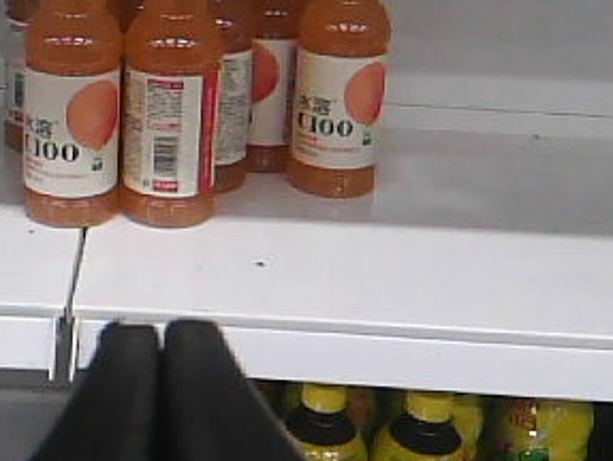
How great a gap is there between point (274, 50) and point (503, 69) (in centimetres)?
24.2

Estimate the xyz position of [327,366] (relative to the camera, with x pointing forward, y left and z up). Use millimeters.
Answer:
(602, -11, -75)

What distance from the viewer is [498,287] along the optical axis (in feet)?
2.182

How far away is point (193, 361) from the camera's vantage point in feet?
0.348

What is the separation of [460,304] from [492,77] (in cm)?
32.3

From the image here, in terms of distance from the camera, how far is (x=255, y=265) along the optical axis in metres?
0.653

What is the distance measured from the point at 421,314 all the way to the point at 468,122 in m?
0.332

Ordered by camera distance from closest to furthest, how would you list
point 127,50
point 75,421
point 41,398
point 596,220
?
1. point 75,421
2. point 127,50
3. point 596,220
4. point 41,398

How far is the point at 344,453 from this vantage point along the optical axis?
719 mm

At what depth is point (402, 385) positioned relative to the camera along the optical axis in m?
0.611

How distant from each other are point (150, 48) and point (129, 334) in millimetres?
551

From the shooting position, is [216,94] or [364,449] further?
[364,449]

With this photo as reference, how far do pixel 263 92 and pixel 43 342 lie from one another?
10.57 inches

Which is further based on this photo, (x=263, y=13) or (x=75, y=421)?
(x=263, y=13)

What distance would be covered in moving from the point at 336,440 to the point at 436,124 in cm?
31.2

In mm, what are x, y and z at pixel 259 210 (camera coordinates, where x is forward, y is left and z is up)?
(727, 32, 13)

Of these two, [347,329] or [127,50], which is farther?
[127,50]

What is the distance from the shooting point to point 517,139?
0.907 m

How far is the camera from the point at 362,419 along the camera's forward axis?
73.5 cm

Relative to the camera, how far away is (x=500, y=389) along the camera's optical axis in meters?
0.616

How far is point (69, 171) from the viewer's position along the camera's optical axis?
65.7 centimetres

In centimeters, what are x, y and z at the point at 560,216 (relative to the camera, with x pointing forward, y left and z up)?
(77.3, -17.4, 1.1)

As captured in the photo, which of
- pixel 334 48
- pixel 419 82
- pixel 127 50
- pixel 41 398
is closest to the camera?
pixel 127 50
